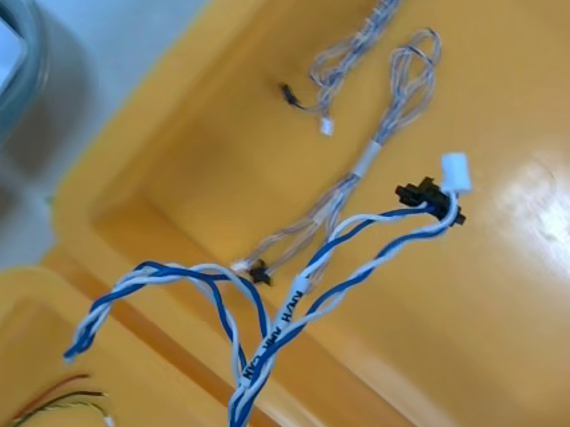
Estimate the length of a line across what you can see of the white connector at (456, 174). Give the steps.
Real span ≈ 1.4 cm
Endpoints: (443, 174), (470, 174)
Span in the image = 470 − 443 = 27 px
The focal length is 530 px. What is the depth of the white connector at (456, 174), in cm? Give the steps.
Depth = focal length × real span / span in the image = 530 × 1.4 / 27 = 27.5 cm
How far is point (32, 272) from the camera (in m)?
0.23
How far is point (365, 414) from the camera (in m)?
0.27
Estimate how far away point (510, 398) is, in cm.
29.3
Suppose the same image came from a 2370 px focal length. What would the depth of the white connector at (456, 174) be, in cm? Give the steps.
Depth = focal length × real span / span in the image = 2370 × 1.4 / 27 = 122.9 cm
